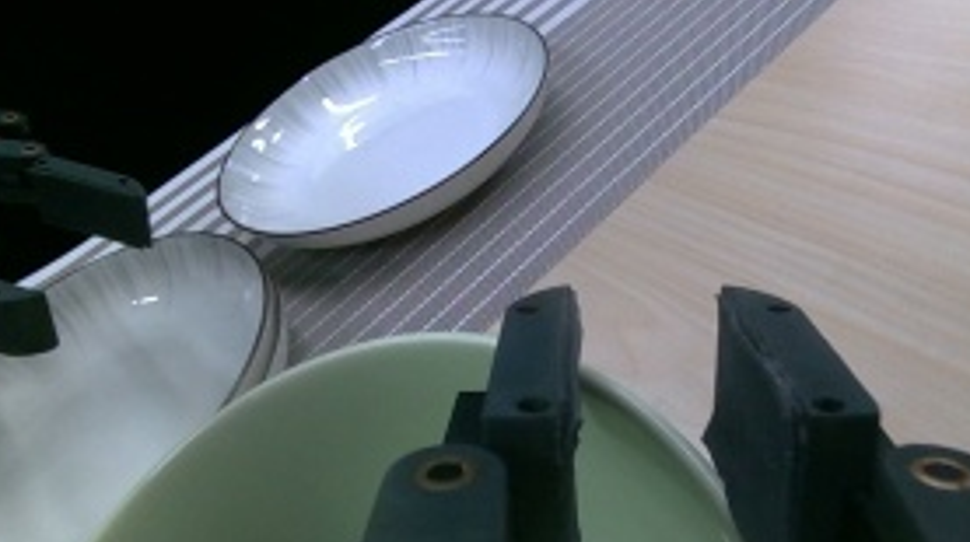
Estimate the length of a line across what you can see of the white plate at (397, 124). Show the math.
Real size ≈ 17.6 cm
Opposite edges: (224, 215), (547, 54)
Size in pixels = √((547 - 224)² + (215 - 54)²) = 361 px
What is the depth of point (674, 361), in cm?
26.0
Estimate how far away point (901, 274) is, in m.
0.255
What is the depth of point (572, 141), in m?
0.371
